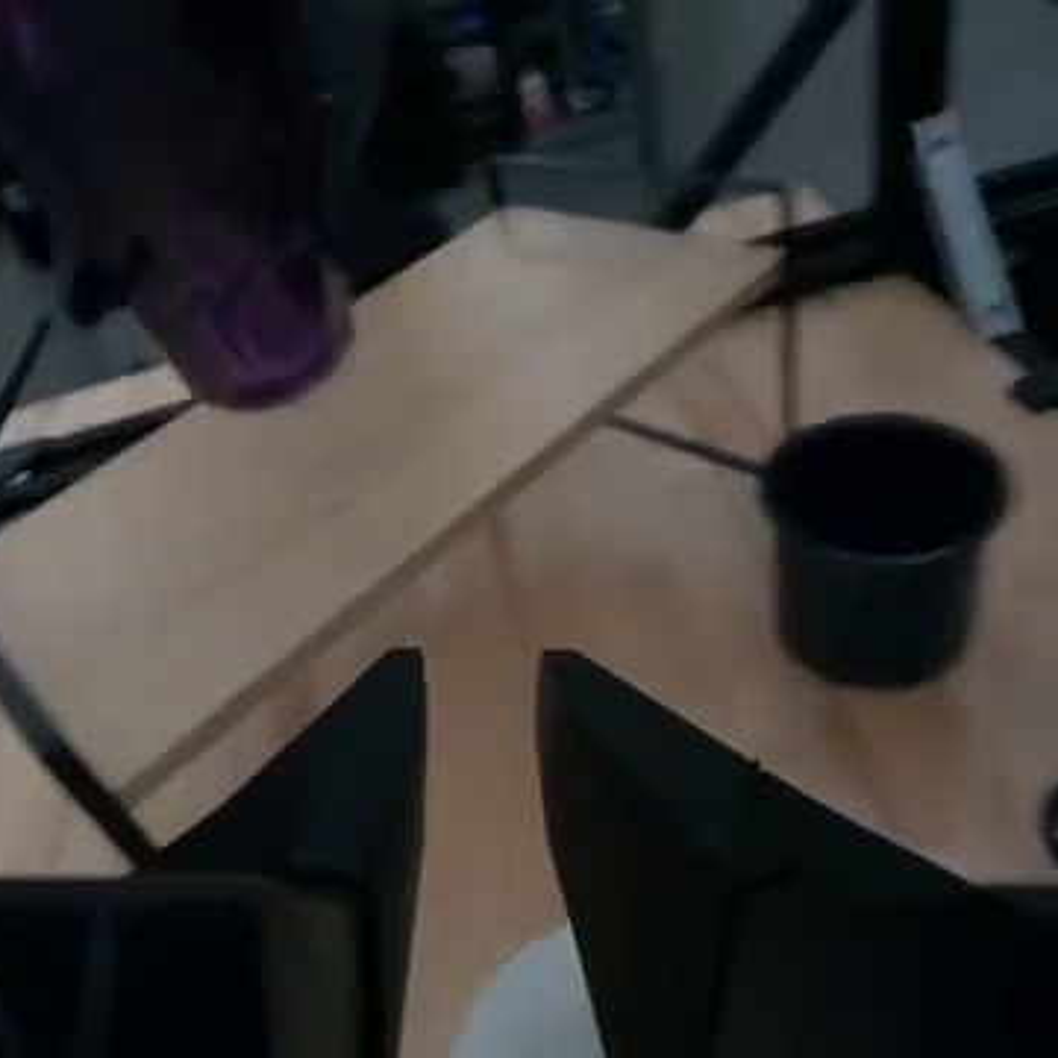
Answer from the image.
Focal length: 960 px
Input: For the dark mug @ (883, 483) to be kept by the crop, which half of the frame should be trimmed off, right or left?
A: right B: left
Output: B
Input: Taking x to grow rightward, would the offset dx = x_object - x_centre for the dark mug be positive or negative?
A: positive B: negative
Output: A
